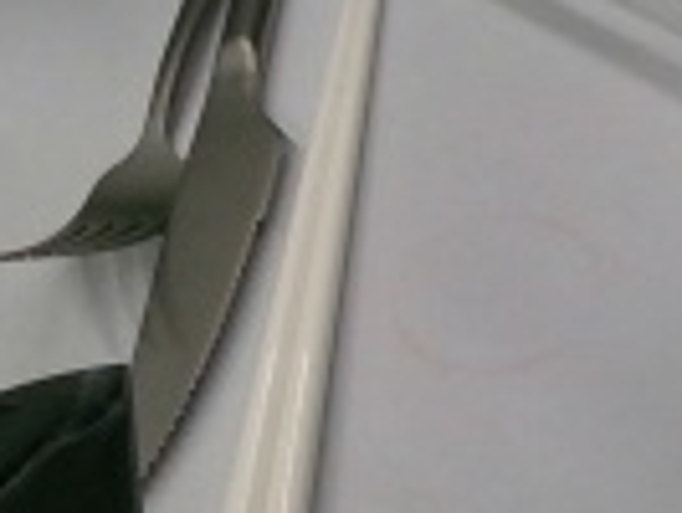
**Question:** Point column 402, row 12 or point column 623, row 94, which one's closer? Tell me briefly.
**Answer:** I'd say point column 623, row 94.

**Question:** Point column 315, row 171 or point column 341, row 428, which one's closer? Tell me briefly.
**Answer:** I'd say point column 341, row 428.

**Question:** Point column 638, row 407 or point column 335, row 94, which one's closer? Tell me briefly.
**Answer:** I'd say point column 638, row 407.

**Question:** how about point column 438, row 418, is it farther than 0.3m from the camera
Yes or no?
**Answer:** No

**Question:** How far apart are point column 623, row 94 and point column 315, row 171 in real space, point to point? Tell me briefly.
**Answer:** Around 0.068m.

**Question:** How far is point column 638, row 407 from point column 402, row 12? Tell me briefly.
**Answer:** It's about 0.134m.

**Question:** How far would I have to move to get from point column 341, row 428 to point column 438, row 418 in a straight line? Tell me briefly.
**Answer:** Roughly 0.017m in a straight line.

